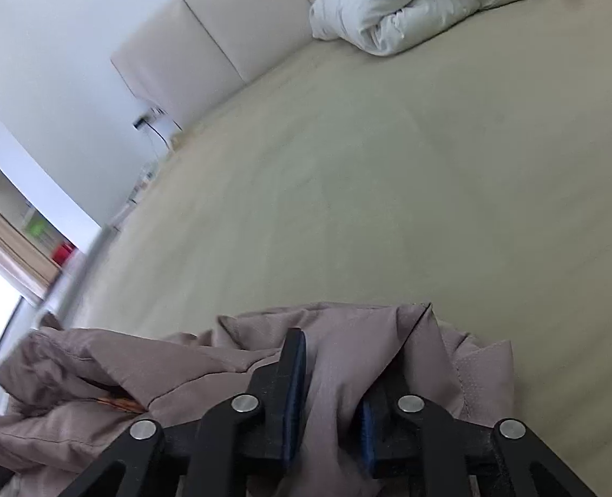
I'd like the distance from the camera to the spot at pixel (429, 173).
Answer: It's 13.9in away.
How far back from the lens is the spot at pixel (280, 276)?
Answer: Roughly 15.2in from the viewpoint.
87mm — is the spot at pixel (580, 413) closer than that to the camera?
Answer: No.
